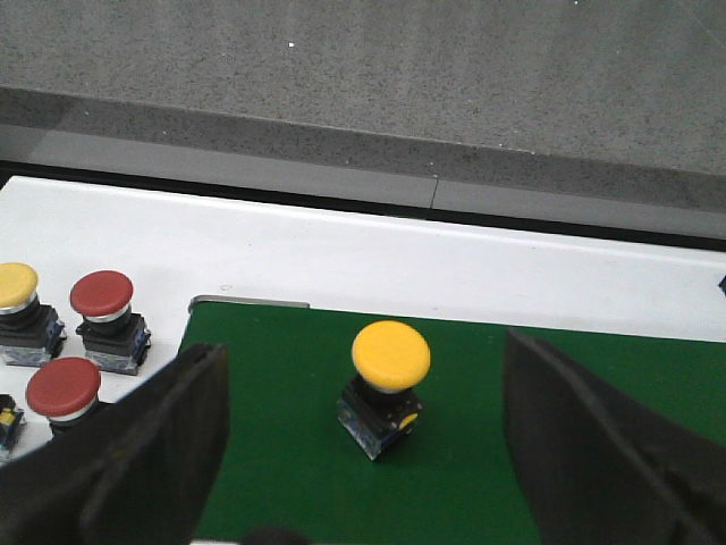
**Roughly how much farther back than the point at 351,130 is the point at 138,41?**
approximately 0.079 meters

**how much further back is the point at 60,278 compared to the point at 208,455**
approximately 0.362 meters

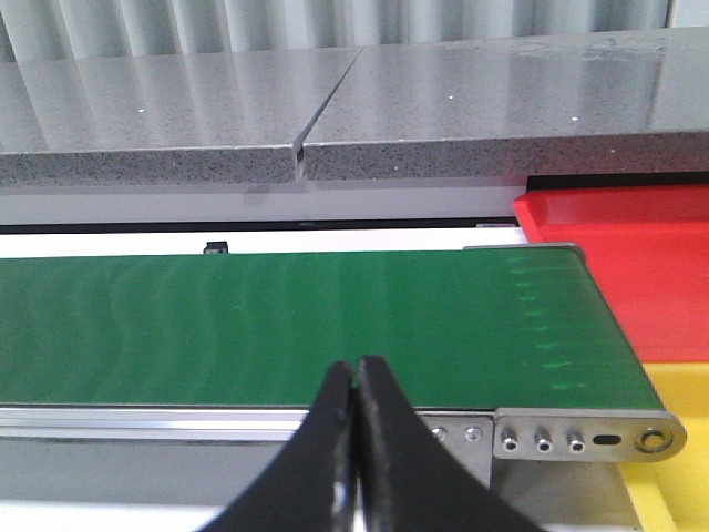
**how much further back is the point at 60,33 compared to the point at 116,297**
approximately 0.822 meters

